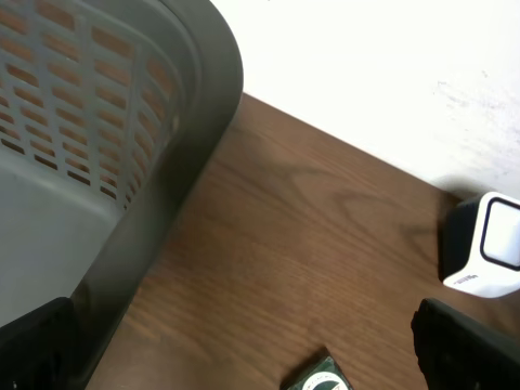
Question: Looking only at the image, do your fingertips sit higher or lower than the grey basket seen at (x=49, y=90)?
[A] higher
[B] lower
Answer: B

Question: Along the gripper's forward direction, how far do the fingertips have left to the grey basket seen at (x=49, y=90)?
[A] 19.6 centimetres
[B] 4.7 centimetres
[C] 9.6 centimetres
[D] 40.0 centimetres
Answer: A

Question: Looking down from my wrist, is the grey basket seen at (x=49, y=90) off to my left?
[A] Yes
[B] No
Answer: A

